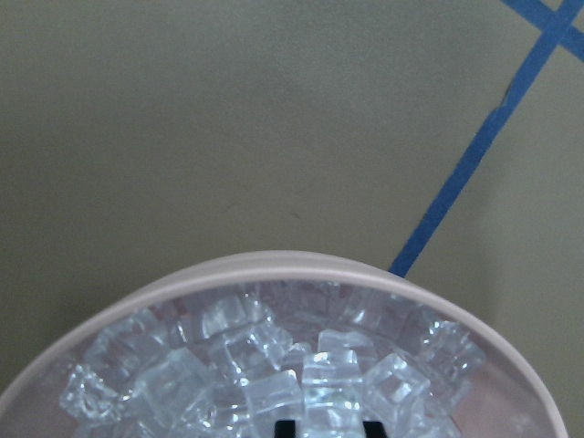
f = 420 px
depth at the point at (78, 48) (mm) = 184
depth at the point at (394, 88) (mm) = 200
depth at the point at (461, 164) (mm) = 212
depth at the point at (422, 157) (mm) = 209
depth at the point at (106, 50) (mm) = 185
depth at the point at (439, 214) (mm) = 217
